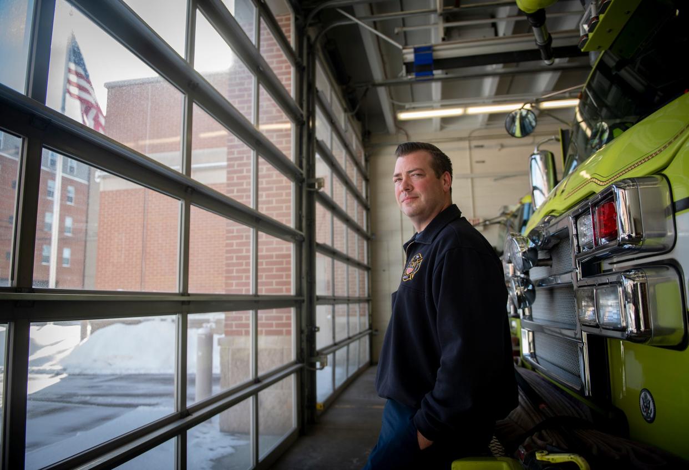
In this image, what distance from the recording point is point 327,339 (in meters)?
6.75

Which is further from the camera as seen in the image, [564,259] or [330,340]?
[330,340]

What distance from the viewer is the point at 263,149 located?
4.38m

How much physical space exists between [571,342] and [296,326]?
3.31 meters

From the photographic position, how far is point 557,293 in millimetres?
2725

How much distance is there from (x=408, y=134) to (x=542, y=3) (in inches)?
364

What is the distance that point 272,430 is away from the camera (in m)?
4.59

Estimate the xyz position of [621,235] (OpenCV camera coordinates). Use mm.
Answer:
(944, 2, 1590)

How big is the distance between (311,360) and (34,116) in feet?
13.8

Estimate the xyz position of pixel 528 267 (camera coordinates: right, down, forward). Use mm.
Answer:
(1059, 189, 2682)

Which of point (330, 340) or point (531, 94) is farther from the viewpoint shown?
point (531, 94)

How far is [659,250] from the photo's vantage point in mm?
1541

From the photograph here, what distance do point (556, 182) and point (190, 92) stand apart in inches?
109

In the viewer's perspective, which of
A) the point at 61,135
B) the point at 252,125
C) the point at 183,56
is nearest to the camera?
the point at 61,135

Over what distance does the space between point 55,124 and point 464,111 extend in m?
8.09

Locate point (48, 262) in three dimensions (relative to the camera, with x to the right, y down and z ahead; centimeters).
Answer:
(-126, 12, 198)

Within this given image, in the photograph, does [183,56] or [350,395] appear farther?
[350,395]

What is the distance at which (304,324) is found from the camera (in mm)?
5414

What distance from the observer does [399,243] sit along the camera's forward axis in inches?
455

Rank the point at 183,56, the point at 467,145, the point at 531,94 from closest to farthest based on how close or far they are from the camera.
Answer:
the point at 183,56 < the point at 531,94 < the point at 467,145

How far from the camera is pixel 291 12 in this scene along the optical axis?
5.79 meters

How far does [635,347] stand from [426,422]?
0.92 meters

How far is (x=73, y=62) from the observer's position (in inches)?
85.5
